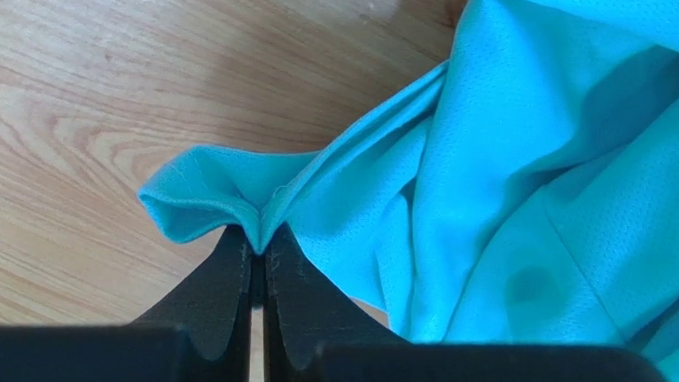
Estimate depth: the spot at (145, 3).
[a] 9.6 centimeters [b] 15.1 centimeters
b

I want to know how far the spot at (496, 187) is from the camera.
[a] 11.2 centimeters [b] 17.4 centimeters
b

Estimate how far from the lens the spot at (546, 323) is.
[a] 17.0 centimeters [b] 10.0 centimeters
a

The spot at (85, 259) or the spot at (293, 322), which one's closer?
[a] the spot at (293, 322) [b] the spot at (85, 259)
a

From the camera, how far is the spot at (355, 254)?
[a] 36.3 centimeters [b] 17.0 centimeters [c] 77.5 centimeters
b

